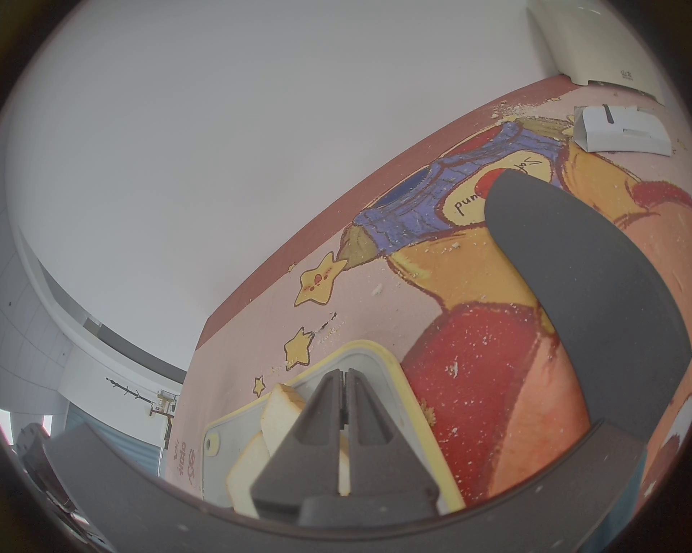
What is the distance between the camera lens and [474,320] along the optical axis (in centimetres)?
7.1

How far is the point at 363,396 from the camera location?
0.227 feet

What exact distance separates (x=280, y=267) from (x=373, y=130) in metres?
0.23

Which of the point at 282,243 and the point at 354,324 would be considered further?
the point at 282,243

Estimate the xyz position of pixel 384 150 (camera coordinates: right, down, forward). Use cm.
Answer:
(5.5, -17.9, 23.1)

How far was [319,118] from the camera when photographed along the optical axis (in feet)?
0.65

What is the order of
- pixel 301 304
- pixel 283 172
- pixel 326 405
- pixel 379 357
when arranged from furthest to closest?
pixel 283 172 → pixel 301 304 → pixel 379 357 → pixel 326 405

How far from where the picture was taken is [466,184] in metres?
0.12

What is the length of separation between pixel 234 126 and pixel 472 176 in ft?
0.95

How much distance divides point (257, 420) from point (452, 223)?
0.655ft

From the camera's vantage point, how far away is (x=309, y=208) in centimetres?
28.6

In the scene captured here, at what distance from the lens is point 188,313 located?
463 mm

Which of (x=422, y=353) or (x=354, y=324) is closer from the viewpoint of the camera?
(x=422, y=353)

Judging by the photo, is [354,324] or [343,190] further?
[343,190]

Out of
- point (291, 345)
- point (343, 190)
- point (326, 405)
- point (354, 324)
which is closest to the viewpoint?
point (326, 405)

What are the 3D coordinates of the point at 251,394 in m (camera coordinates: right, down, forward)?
(-0.086, 0.107, 0.142)

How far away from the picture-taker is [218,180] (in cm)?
23.7

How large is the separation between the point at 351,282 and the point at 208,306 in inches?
19.38

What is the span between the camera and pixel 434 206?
130 millimetres

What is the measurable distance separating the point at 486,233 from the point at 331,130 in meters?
0.23

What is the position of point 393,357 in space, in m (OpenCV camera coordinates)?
(0.023, 0.039, 0.085)

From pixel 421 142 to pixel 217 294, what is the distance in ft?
1.70

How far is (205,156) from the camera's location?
20.9cm
